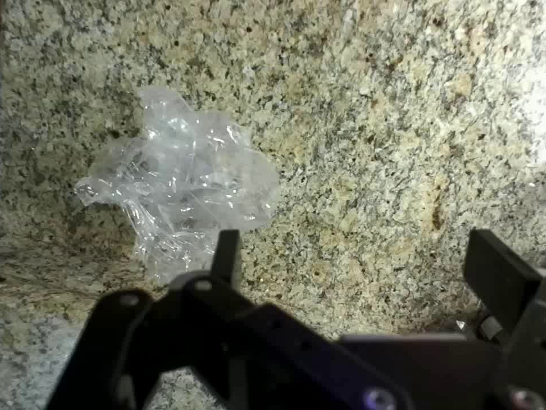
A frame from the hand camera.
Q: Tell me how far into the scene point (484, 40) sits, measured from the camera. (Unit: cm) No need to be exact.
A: Somewhere near 41 centimetres.
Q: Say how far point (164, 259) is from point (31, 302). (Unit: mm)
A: ~128 millimetres
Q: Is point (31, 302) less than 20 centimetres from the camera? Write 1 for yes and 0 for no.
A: 0
